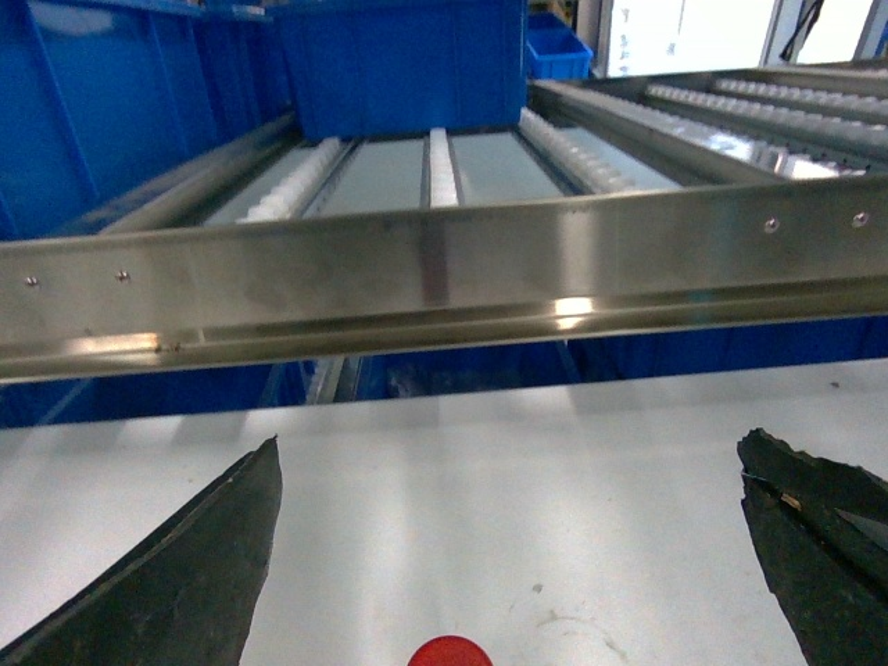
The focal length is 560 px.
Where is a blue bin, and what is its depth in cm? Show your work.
Position in the image: (436, 63)
Edge pixels: (290, 70), (523, 70)
Size in pixels = 523 - 290 = 233 px
Real size ≈ 31.5 cm
Depth = focal length × real size / size in pixels = 560 × 31.5 / 233 = 75.7 cm
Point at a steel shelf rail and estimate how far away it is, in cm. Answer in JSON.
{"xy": [174, 304], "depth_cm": 35.0}
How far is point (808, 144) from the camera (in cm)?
70.6
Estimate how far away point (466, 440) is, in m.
0.42
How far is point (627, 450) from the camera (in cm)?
40.3
